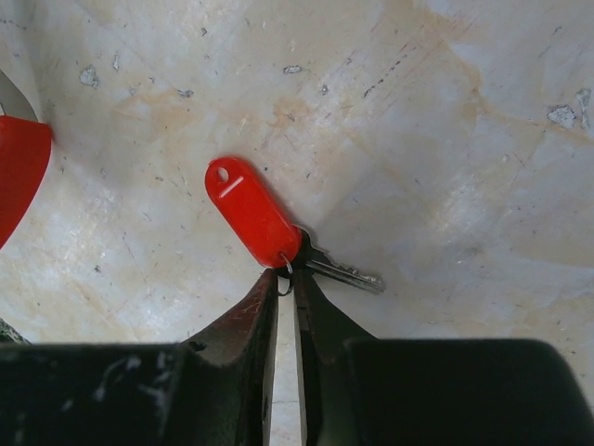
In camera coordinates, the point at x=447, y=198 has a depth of 12.6 centimetres.
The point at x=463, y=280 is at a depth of 13.4 centimetres.
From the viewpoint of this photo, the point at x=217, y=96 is 13.4 centimetres away.
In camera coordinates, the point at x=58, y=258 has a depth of 18.5 centimetres.
